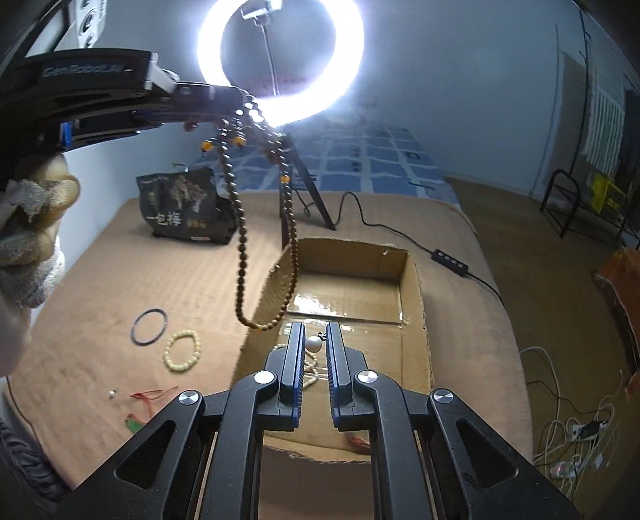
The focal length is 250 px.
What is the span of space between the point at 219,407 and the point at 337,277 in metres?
0.302

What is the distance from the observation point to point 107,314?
320 millimetres

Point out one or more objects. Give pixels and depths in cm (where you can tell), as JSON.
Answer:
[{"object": "necklace", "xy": [242, 256]}, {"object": "cardboard box", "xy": [416, 288], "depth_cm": 27.4}, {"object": "tiny pearl", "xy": [112, 395]}, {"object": "black bag", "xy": [184, 208], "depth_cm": 42.2}, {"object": "red cord", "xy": [140, 395]}, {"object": "cable switch", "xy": [449, 260]}]

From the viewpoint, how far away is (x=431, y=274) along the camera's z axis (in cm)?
36.7

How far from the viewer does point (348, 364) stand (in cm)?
8.8

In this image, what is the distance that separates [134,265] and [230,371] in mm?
337

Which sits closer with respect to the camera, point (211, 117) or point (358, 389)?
point (358, 389)

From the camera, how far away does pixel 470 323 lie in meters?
0.292

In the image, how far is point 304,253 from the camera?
0.350 meters

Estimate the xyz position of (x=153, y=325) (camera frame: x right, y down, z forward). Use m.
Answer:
(-0.247, 0.091, 0.309)

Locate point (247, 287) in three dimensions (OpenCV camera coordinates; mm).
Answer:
(-103, 32, 366)

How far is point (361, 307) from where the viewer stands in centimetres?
31.9

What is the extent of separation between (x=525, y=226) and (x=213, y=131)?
1805 mm

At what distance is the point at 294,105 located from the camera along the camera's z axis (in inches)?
11.46

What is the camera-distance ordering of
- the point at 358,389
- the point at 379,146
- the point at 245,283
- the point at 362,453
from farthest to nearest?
1. the point at 379,146
2. the point at 245,283
3. the point at 362,453
4. the point at 358,389

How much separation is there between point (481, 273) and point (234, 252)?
17.58 inches

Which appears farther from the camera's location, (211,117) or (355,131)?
(355,131)

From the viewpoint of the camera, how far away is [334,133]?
1008 millimetres
